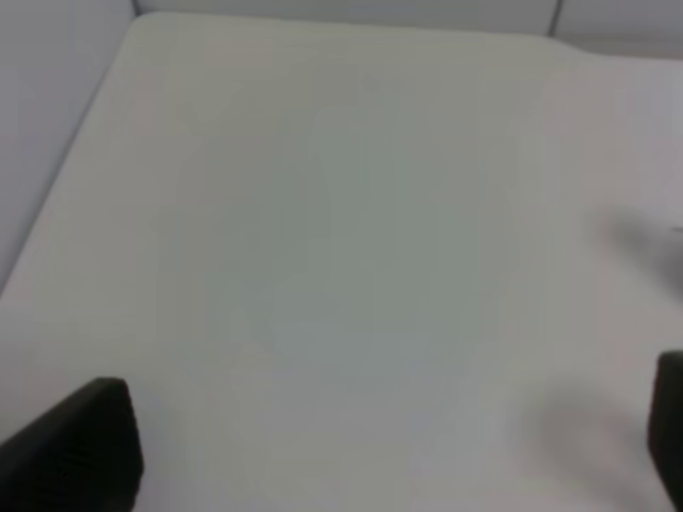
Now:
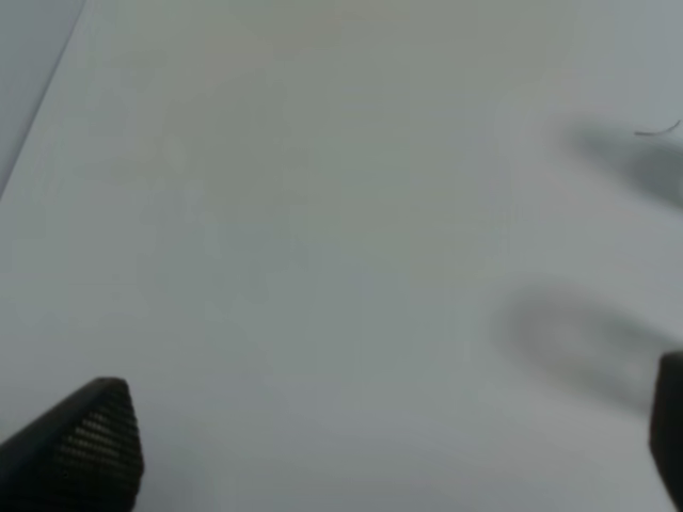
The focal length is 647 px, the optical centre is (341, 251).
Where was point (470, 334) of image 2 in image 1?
[473, 447]
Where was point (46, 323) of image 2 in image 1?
[39, 401]
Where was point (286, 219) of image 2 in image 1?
[292, 302]
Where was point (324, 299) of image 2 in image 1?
[326, 395]
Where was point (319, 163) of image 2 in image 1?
[330, 243]
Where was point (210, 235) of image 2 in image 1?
[214, 314]
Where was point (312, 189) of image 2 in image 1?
[320, 271]
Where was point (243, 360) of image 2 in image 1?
[239, 458]
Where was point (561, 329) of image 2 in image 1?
[567, 449]
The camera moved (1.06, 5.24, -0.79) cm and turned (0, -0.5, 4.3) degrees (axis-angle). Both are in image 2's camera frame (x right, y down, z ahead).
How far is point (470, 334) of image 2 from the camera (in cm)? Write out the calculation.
In image 1: (473, 447)
Lens distortion: small
With the camera's turn undone = (473, 447) rotated by (0, 0.5, -4.3) degrees = (493, 437)
Parallax in y = 437 - 334 = 103 px
Pixels from centre = 437 - 251 = 186 px
Depth = (focal length * move down - pixels from centre * move ahead) / parallax = (647 * 5.24 - 186 * (-0.79)) / 103 = (3390.28 - (-146.94)) / 103 = 3537.22 / 103 = 34.3 cm
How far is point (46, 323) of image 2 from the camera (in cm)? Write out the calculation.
In image 1: (39, 401)
Lens distortion: small
With the camera's turn undone = (39, 401) rotated by (0, 0.5, -4.3) degrees = (58, 422)
Parallax in y = 422 - 323 = 99 px
Pixels from centre = 422 - 251 = 171 px
Depth = (focal length * move down - pixels from centre * move ahead) / parallax = (647 * 5.24 - 171 * (-0.79)) / 99 = (3390.28 - (-135.09)) / 99 = 3525.37 / 99 = 35.6 cm
